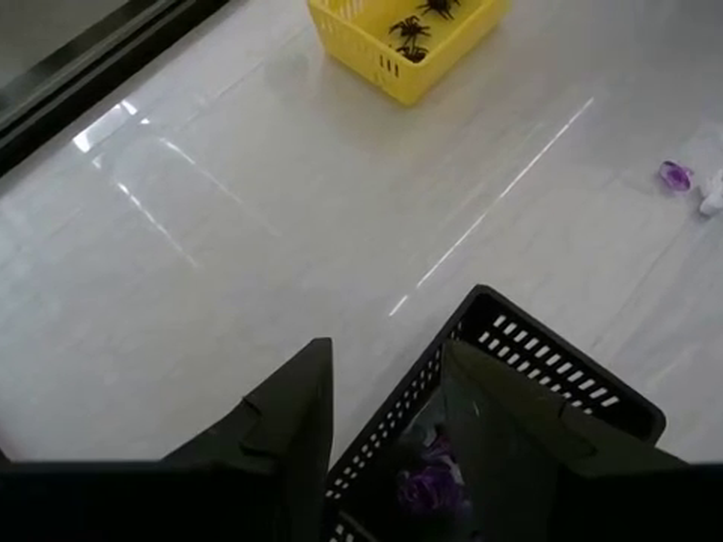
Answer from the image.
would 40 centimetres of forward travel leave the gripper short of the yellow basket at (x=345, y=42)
nope

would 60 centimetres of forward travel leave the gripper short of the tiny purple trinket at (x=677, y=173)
nope

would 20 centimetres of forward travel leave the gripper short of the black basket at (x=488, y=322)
nope

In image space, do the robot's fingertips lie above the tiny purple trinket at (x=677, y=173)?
Nope.

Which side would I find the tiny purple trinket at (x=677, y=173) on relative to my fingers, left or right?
From what I can see, right.

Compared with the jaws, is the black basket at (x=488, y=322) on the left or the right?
Right, no doubt.

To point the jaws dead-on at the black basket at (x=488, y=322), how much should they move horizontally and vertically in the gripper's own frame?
The gripper should go 7.0 centimetres right and 6.3 centimetres down.

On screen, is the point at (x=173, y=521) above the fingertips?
Nope.

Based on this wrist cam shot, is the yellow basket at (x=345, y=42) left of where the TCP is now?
yep

